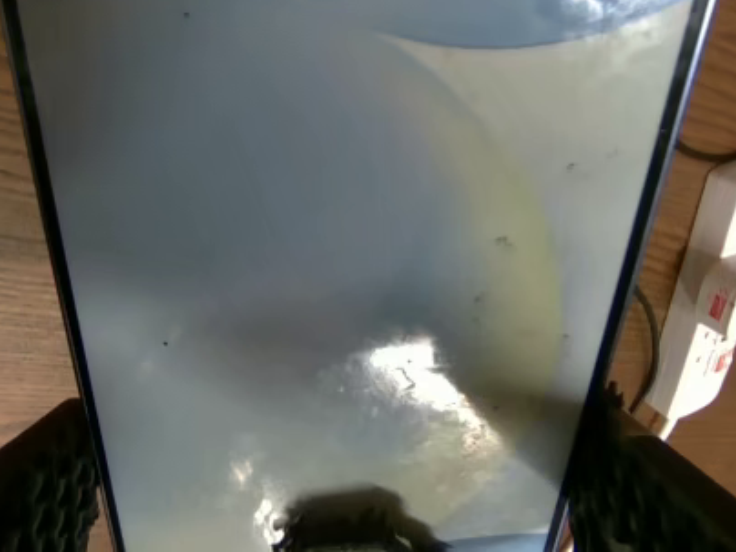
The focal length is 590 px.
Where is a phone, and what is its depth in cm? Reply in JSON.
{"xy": [354, 86], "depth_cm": 7.1}
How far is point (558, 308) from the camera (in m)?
0.08
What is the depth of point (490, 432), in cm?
8.9
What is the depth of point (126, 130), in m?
0.07
